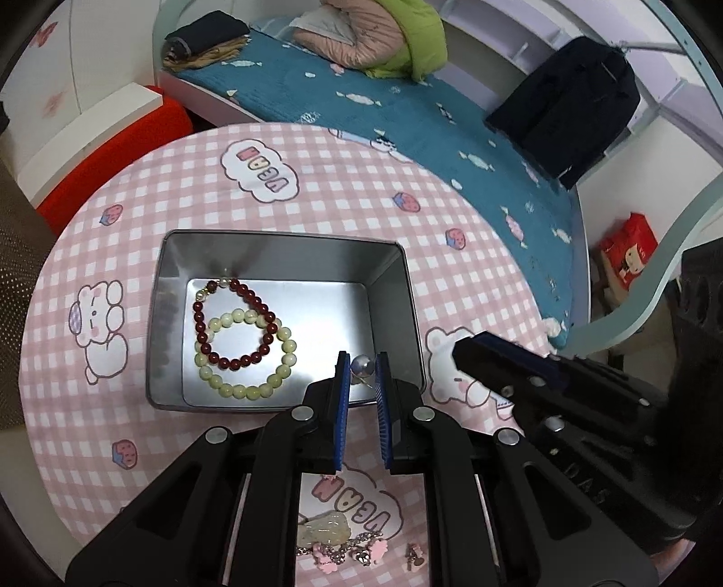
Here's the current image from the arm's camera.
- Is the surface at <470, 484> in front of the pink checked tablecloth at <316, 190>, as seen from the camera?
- Yes
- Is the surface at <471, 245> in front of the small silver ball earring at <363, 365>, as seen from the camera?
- No
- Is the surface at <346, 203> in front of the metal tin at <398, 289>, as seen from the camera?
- No
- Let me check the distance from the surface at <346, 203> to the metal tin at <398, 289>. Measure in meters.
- 0.122 m
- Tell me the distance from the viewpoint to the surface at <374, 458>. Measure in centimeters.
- 17.7 cm
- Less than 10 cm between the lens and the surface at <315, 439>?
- Yes
